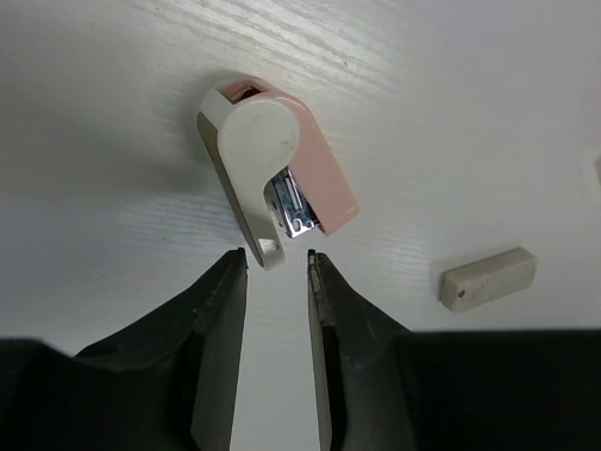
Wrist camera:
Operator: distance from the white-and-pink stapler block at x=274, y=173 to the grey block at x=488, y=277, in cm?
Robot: The distance is about 15.3 centimetres.
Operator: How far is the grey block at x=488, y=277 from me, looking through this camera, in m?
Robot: Around 0.244 metres.
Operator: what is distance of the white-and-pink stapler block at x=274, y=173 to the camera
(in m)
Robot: 0.141 metres or so.
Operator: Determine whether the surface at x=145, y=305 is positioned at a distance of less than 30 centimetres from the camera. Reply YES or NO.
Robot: YES
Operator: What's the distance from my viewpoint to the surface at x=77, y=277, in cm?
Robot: I'd say 16.4 centimetres.
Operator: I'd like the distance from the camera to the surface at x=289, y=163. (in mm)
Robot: About 150 millimetres.
